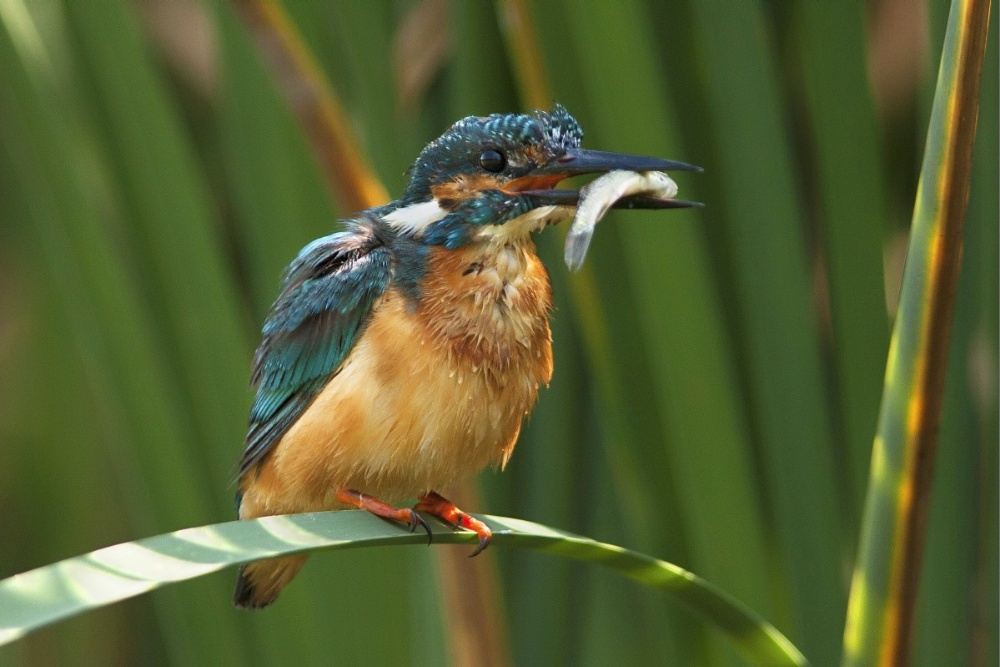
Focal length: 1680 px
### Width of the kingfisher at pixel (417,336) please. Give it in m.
About 0.059 meters across.

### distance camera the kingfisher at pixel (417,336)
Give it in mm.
About 350 millimeters.

